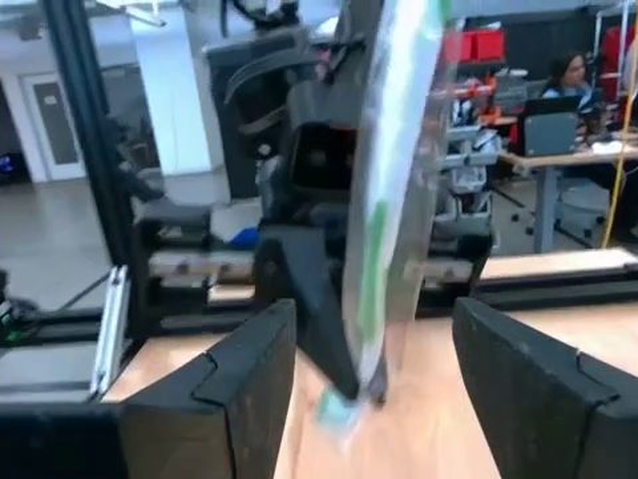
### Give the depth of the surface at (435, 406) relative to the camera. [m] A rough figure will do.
0.41 m.

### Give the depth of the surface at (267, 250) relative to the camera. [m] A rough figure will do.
0.20 m.

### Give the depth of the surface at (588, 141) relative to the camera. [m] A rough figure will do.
2.08 m.

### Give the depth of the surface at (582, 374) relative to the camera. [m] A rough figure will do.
0.06 m.

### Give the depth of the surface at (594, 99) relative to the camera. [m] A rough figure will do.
2.32 m.

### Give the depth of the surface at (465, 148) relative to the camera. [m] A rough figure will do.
2.03 m.

